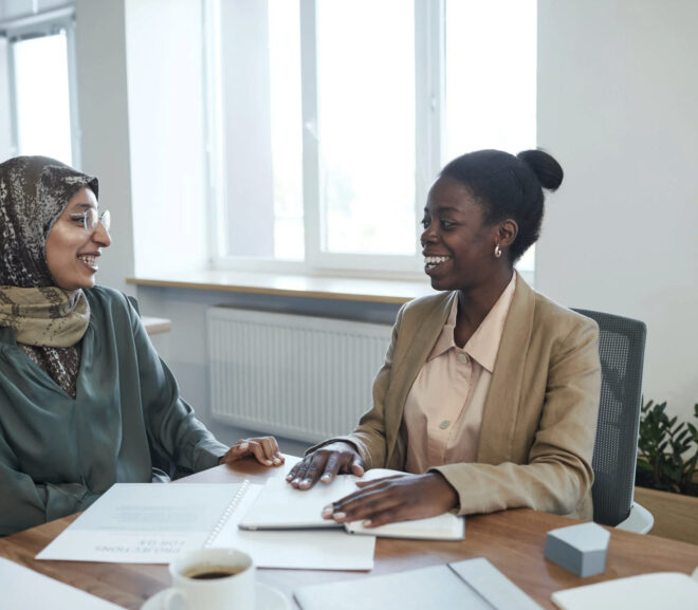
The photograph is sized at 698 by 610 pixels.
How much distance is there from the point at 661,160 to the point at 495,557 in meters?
1.86

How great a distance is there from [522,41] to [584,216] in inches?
32.3

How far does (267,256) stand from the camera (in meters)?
4.06

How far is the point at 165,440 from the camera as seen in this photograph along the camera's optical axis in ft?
5.64

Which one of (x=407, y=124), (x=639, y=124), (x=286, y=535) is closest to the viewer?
(x=286, y=535)

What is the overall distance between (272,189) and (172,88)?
771mm

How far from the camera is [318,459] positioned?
1299 mm

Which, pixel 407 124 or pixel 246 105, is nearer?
pixel 407 124

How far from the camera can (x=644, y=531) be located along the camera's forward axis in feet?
4.73

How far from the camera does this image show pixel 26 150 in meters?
5.09

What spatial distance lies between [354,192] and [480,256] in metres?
2.05

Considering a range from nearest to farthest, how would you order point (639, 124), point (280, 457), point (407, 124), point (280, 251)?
point (280, 457) → point (639, 124) → point (407, 124) → point (280, 251)

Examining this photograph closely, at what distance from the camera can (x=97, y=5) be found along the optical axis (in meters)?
3.97

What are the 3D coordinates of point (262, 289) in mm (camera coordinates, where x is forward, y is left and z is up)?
(3418, 376, 69)

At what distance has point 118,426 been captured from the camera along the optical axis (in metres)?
1.60

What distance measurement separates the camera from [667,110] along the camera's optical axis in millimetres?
2457

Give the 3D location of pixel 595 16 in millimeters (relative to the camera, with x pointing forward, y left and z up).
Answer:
(2555, -805, 942)

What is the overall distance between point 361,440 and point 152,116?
2904 mm

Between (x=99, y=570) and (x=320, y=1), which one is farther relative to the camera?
(x=320, y=1)

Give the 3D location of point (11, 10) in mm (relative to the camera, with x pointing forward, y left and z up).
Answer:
(4844, 2089, 1825)

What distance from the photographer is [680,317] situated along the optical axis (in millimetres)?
2498

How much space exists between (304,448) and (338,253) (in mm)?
935
